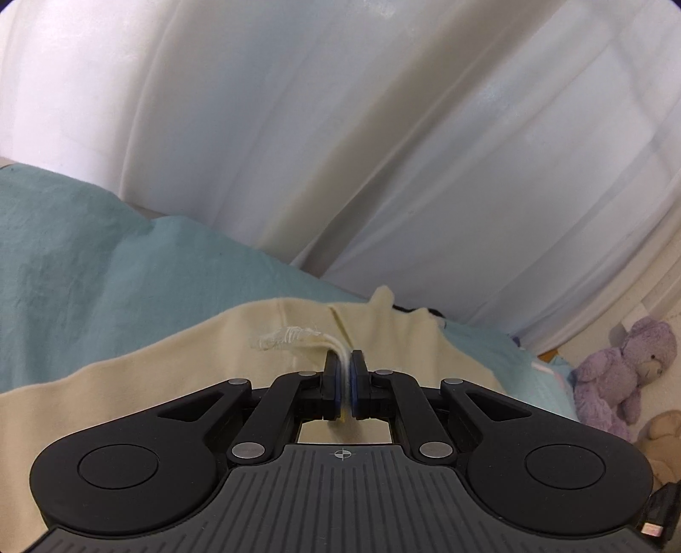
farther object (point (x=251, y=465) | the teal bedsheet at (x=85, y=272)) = teal bedsheet at (x=85, y=272)
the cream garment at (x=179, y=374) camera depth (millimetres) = 190
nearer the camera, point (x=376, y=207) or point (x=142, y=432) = point (x=142, y=432)
